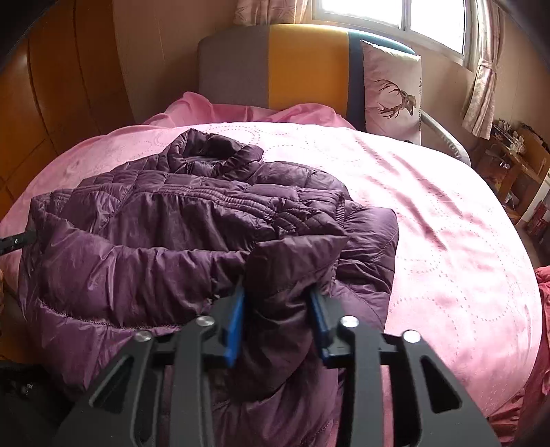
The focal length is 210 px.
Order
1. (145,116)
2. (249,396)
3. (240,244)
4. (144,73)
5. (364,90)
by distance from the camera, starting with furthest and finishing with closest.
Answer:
(145,116), (144,73), (364,90), (240,244), (249,396)

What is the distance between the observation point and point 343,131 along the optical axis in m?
0.40

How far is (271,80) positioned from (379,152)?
0.75m

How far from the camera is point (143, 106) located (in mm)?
1146

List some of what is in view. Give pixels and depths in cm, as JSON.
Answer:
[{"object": "pink bedspread", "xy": [447, 220], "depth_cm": 22.9}, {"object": "headboard", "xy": [303, 62], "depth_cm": 73.5}]

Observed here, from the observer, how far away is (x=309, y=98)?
2.749ft

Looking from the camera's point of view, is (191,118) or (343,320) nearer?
(343,320)

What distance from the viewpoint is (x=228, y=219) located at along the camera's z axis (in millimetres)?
171

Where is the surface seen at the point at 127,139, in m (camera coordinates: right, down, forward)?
(-0.404, -0.246, 0.441)

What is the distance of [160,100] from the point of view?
111.2 cm

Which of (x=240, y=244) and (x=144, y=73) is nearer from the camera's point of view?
(x=240, y=244)

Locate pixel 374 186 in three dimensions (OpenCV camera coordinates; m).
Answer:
(0.143, -0.062, 0.277)

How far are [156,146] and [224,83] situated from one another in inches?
27.41

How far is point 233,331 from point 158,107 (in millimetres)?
1614

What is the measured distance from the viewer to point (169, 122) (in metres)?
0.67

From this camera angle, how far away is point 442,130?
61.5cm

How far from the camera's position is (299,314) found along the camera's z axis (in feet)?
0.33

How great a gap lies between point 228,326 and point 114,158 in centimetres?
49.7
